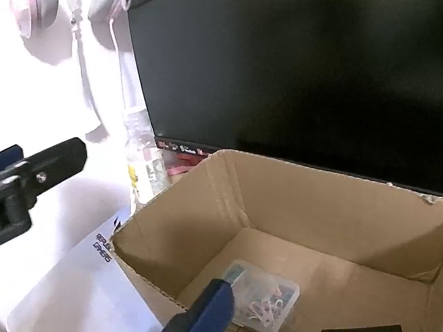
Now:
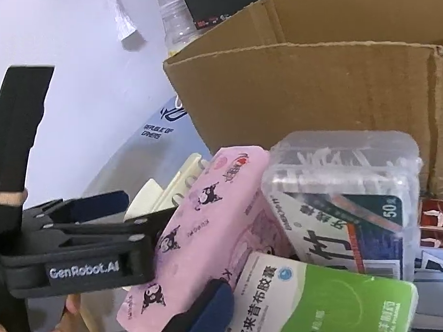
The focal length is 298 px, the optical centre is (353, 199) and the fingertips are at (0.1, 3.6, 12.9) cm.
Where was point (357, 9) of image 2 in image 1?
[316, 194]
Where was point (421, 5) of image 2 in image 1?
[382, 204]
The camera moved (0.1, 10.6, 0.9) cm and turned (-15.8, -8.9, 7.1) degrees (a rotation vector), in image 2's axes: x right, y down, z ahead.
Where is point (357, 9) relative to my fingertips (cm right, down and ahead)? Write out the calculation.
Match in image 1: (316, 194)
Lens distortion: too large to triangulate
Depth ≈ 23.8 cm
Right of the camera ≈ 0.4 cm
Down from the camera ≈ -17.7 cm
Offset = (right, down, depth) - fingertips = (0.4, -17.7, 23.8) - (0.1, 3.6, 12.9) = (0.3, -21.3, 10.9) cm
Would closing now pinch that exact spot? no
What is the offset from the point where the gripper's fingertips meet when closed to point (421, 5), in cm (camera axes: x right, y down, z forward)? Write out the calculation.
Match in image 1: (382, 204)
Lens distortion: too large to triangulate
Depth ≈ 21.3 cm
Right of the camera ≈ 5.8 cm
Down from the camera ≈ -16.8 cm
Offset = (right, down, depth) - fingertips = (5.8, -16.8, 21.3) - (0.1, 3.6, 12.9) = (5.7, -20.4, 8.4) cm
Would closing now pinch that exact spot? no
